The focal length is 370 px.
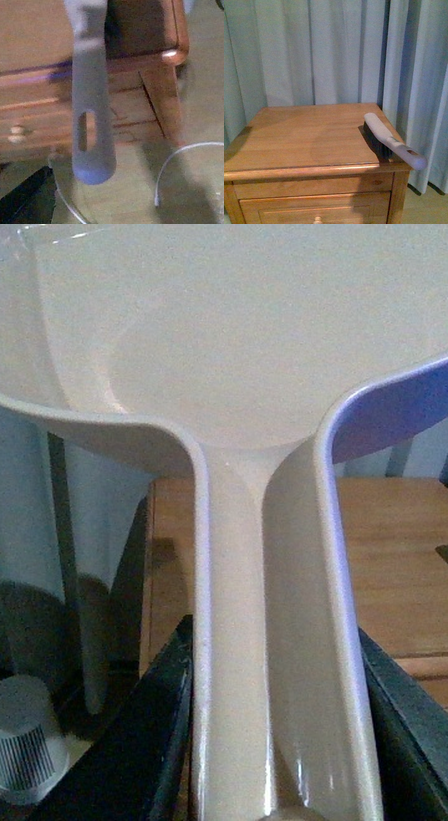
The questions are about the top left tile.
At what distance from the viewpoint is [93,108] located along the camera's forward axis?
23.6cm

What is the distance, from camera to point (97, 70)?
0.840ft

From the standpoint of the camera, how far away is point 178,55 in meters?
0.336

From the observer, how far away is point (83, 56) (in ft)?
0.869

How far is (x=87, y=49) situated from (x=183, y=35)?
11.2 centimetres

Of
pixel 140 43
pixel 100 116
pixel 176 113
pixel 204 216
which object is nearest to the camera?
pixel 100 116

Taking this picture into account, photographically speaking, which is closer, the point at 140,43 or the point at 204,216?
the point at 140,43

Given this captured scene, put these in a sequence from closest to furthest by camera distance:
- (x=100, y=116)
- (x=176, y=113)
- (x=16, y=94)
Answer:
(x=100, y=116) → (x=16, y=94) → (x=176, y=113)

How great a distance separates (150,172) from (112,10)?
53.8 centimetres

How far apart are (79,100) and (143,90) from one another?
20.2 cm

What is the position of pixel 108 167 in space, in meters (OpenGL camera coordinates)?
(-0.001, -0.032, -0.217)

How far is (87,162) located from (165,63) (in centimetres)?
15.7

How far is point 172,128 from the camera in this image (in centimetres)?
61.1

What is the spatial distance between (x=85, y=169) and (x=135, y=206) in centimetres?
63.5

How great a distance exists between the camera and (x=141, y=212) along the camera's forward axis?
815 mm

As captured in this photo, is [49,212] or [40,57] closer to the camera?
[49,212]

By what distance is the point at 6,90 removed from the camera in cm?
37.7

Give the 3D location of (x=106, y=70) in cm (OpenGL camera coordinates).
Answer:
(-0.4, 2.9, -26.2)

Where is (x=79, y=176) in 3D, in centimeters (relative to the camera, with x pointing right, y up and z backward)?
(-1.8, -3.7, -21.7)

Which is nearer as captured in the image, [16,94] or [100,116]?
[100,116]

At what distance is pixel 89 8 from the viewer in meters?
0.290

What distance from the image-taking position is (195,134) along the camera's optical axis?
0.836m

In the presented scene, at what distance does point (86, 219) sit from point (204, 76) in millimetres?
430
